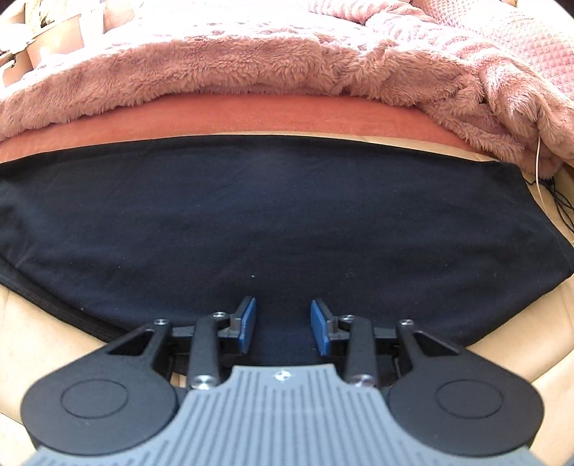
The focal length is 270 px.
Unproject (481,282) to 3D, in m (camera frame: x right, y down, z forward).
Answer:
(0.153, 0.032, 0.166)

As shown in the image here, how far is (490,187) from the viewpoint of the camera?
24.7 cm

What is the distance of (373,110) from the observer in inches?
13.57

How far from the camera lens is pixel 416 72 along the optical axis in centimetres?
31.5

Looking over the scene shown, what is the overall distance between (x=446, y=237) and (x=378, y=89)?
0.276m

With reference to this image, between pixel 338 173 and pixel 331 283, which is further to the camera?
pixel 338 173

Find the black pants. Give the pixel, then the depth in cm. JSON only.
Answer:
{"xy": [273, 219], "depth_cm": 18.2}

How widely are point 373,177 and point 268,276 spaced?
5.07 inches

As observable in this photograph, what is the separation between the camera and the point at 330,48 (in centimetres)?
31.5

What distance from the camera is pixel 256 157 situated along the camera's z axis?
0.221 metres

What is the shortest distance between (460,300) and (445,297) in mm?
14

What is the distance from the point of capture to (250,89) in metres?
0.329

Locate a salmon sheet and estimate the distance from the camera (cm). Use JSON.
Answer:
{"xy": [233, 114], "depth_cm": 31.2}

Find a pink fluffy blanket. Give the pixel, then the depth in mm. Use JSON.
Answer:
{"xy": [250, 61], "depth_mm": 302}

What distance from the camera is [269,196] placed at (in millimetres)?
195

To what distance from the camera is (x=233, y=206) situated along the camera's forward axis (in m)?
0.187

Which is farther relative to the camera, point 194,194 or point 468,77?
point 468,77

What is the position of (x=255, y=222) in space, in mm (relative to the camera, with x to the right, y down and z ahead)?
(-19, -13, 179)

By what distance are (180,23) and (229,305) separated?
0.977 m

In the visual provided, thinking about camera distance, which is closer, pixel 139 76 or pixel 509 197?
pixel 509 197
